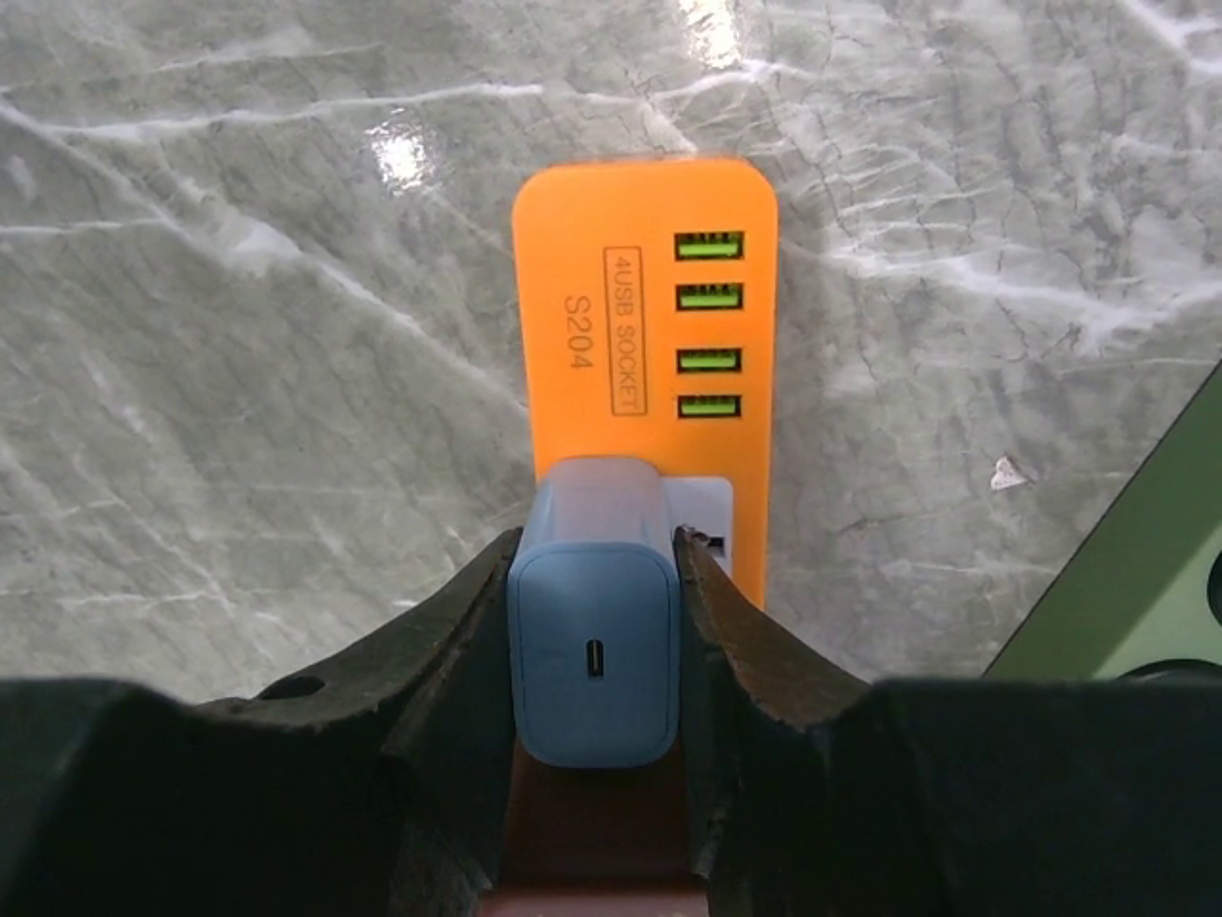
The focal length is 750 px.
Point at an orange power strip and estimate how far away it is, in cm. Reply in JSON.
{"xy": [646, 258], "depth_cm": 13.9}
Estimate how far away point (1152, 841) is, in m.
0.03
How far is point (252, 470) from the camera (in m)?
0.20
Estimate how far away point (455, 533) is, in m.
0.20
